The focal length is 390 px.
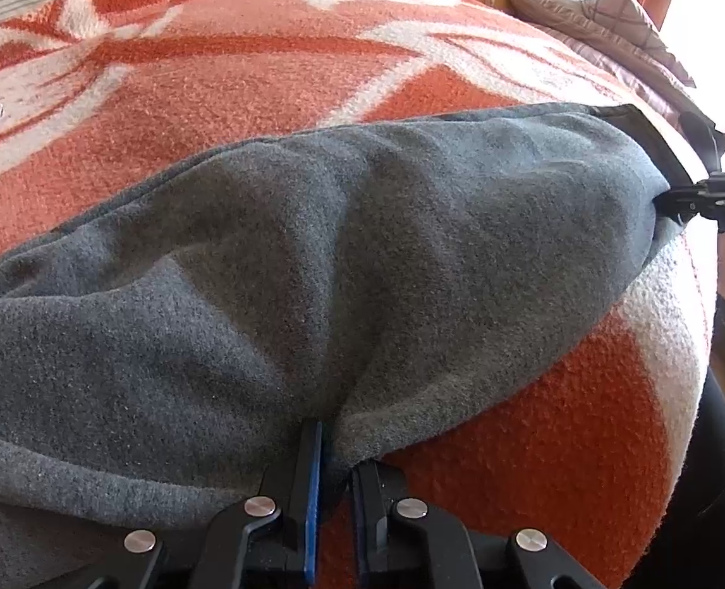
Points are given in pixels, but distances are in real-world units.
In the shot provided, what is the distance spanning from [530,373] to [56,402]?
0.16 meters

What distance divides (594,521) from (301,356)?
5.30 inches

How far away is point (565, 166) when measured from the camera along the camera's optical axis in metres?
0.16

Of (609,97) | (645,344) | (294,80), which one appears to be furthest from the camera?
(609,97)

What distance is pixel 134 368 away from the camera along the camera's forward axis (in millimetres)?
104

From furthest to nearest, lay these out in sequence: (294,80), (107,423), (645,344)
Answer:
(294,80), (645,344), (107,423)

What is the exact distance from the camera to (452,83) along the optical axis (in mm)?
289

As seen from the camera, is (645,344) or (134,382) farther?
(645,344)

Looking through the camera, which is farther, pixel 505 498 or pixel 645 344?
pixel 645 344

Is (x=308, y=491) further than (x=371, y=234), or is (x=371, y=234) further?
(x=371, y=234)

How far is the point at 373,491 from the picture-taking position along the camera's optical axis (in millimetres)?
83

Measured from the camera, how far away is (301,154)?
14.7 centimetres

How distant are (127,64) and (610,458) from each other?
1.428 ft

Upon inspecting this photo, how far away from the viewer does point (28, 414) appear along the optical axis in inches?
3.57

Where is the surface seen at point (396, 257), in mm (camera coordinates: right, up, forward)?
(11, 12, 128)

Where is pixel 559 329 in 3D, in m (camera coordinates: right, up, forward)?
(0.070, -0.011, 0.126)

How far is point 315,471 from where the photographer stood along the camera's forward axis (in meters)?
0.09

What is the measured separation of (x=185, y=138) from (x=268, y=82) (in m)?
0.08

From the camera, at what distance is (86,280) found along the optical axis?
0.13 m

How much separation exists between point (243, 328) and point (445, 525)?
0.08m

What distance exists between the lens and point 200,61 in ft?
0.86

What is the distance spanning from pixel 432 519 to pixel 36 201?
0.829ft

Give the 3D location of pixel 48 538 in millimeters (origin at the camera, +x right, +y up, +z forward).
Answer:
(-116, -88, 87)
